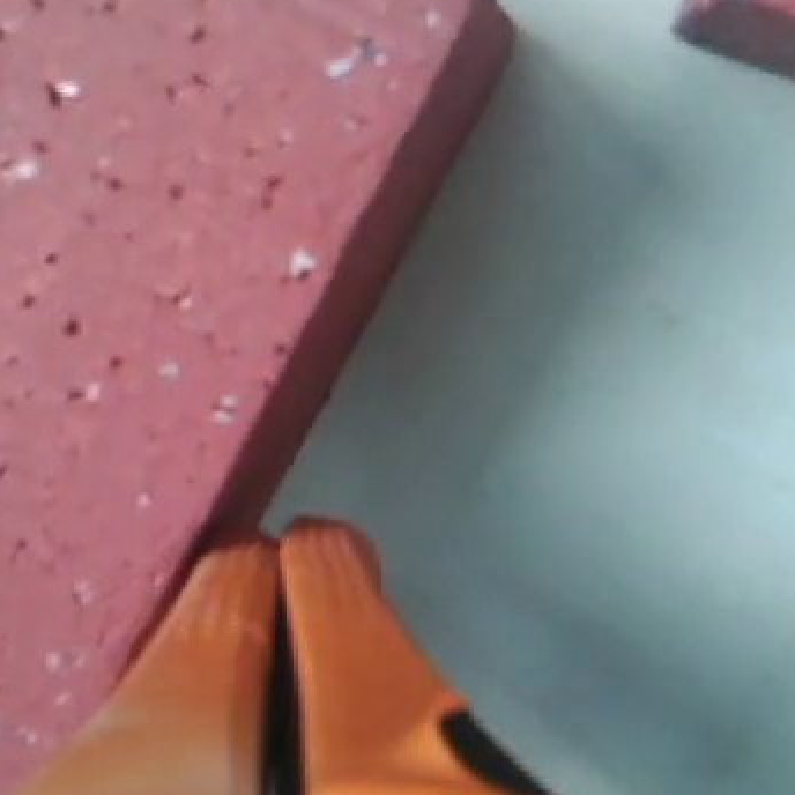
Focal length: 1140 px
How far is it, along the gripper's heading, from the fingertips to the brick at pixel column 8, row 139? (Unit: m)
0.007
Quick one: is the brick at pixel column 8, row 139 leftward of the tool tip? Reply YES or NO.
YES
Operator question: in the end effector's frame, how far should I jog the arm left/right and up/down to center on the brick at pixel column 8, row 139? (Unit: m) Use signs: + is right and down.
-0.027, -0.048
